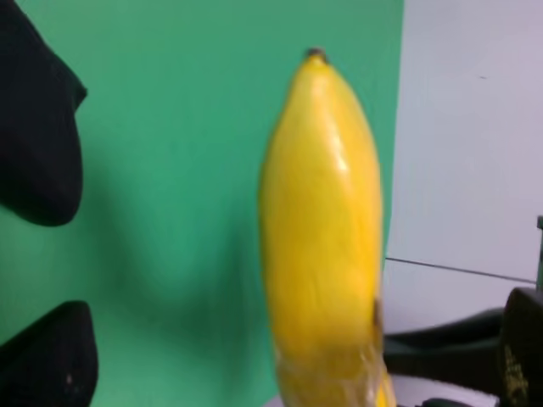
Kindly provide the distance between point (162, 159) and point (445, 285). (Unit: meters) roughly 0.448 meters
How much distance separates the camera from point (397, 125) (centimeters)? roughly 62.7 centimeters
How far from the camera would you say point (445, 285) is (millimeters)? roughly 624 millimeters
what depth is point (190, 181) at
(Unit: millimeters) roughly 312 millimeters
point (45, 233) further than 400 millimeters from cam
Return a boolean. false
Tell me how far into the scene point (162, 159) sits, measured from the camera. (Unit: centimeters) roughly 29.0 centimeters
